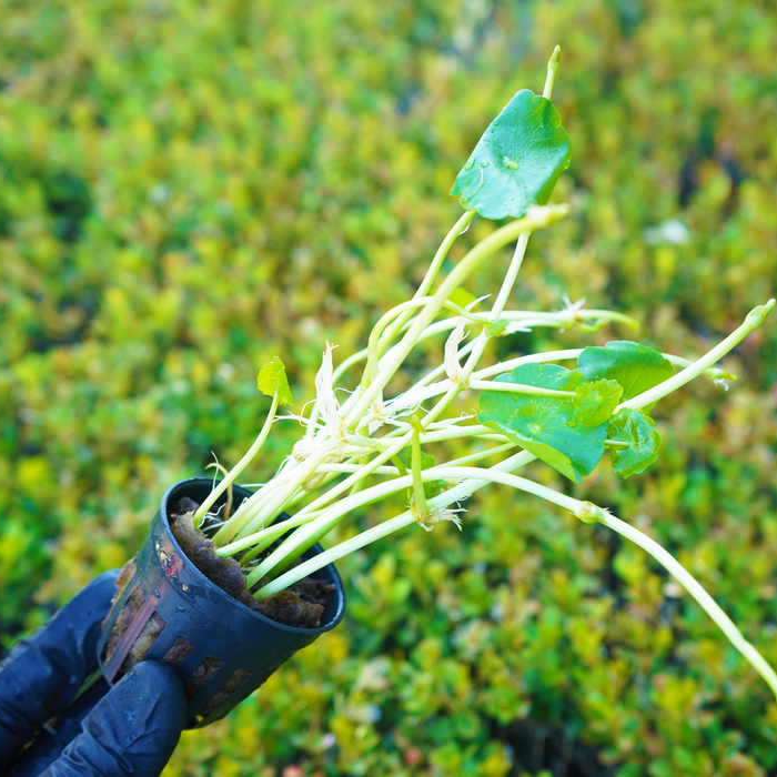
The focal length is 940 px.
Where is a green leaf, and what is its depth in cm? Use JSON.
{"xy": [515, 160], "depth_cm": 23.3}
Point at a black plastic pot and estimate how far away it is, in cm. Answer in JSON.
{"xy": [203, 619], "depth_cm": 23.0}
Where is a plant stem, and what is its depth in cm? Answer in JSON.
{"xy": [386, 525], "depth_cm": 23.3}
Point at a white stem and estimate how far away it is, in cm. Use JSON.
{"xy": [704, 603], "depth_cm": 20.1}
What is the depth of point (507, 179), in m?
0.229
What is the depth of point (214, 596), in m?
0.227
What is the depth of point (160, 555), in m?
0.235
